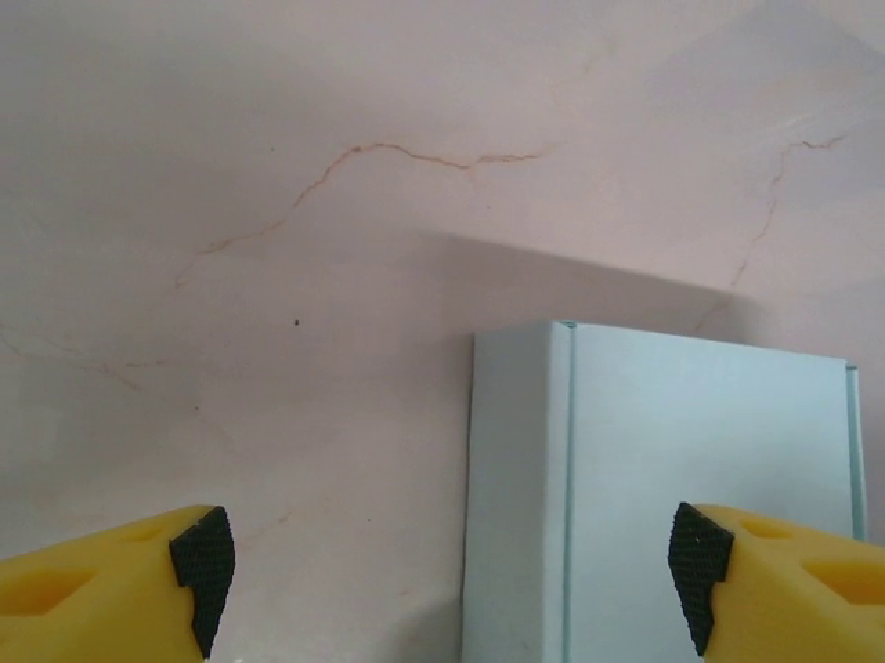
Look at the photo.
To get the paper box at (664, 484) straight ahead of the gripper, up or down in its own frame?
Down.

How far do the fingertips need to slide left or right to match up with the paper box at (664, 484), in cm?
Right: 6.1 cm.

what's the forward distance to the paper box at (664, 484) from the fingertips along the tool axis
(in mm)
51 mm.

